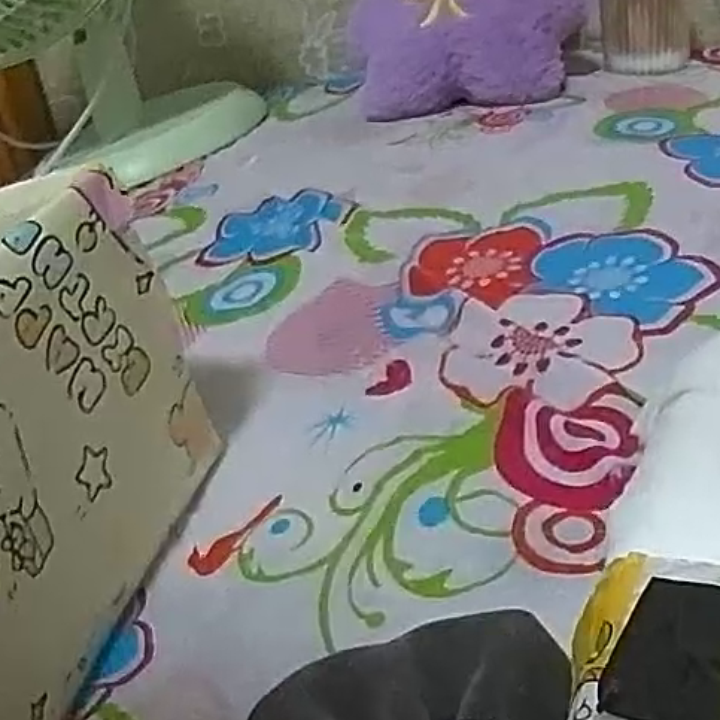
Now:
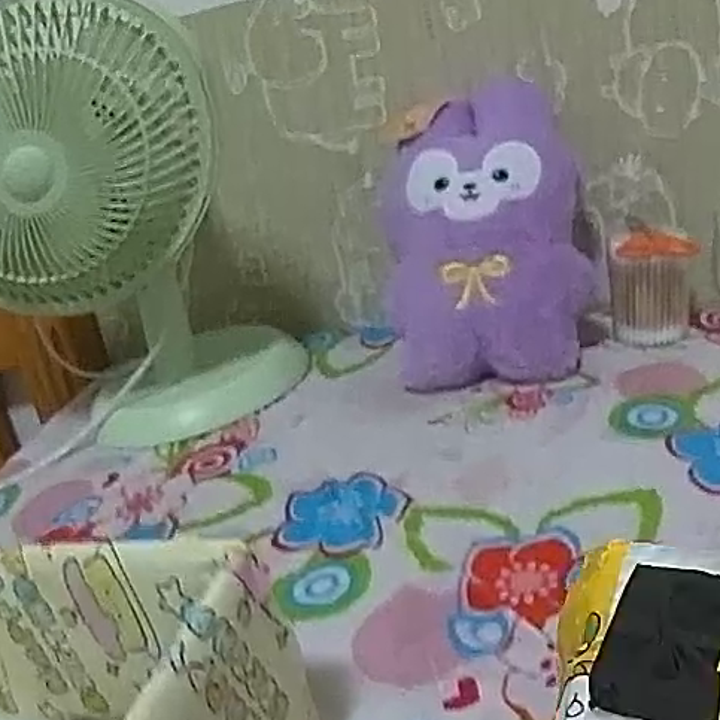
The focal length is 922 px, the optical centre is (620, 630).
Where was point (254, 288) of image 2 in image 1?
[212, 49]
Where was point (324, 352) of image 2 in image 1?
[284, 101]
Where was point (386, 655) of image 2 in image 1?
[306, 348]
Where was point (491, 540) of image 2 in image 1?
[445, 233]
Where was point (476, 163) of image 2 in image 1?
out of view
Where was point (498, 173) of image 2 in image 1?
out of view
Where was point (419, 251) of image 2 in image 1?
out of view
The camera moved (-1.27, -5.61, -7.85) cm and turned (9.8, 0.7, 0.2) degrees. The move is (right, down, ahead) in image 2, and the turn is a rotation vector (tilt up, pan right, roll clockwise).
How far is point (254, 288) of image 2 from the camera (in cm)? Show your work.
Same point in image 1: (212, 49)
Lens distortion: too large to triangulate
Depth by eye: about 68.6 cm
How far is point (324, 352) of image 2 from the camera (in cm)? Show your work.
Same point in image 1: (284, 101)
Lens distortion: too large to triangulate
Depth by eye: about 66.8 cm
